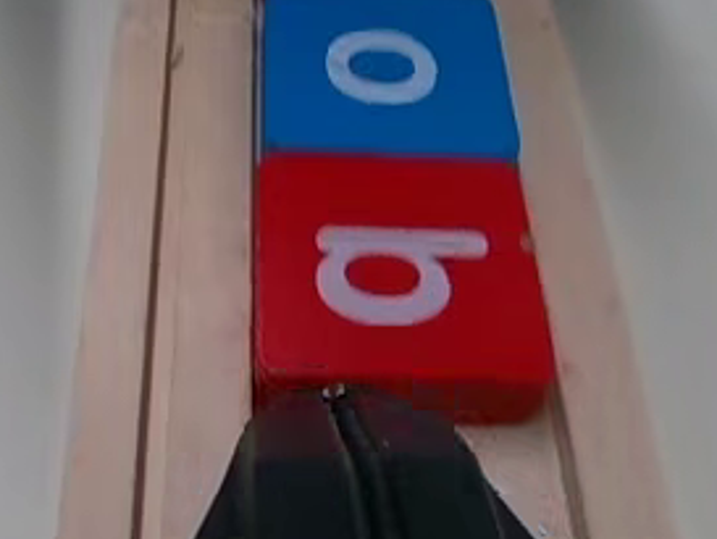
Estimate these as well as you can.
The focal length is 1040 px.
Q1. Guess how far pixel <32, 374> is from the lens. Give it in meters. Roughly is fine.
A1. It's about 0.12 meters away.

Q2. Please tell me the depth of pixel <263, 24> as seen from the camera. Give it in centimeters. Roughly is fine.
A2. 14 centimeters or so.

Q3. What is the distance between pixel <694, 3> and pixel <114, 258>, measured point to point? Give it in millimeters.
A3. That's roughly 113 millimeters.

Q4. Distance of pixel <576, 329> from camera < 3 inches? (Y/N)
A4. N.

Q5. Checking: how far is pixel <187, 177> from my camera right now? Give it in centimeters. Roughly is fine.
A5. 13 centimeters from the camera.

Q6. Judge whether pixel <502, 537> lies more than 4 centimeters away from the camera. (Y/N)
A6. Y.

